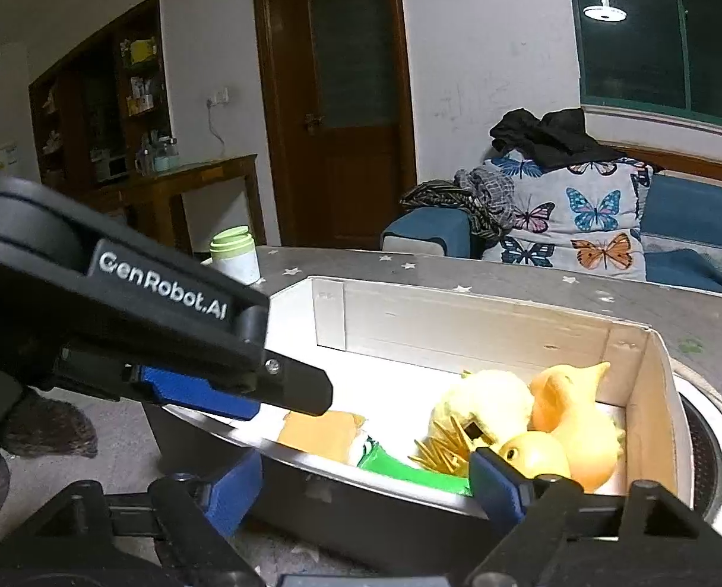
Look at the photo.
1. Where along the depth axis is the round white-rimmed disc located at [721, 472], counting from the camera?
Approximately 203 mm
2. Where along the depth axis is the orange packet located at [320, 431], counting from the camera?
Approximately 250 mm
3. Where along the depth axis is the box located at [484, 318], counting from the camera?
Approximately 315 mm
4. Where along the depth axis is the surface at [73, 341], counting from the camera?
Approximately 95 mm
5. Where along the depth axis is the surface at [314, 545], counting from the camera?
Approximately 201 mm
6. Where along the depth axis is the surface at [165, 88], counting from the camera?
Approximately 2545 mm
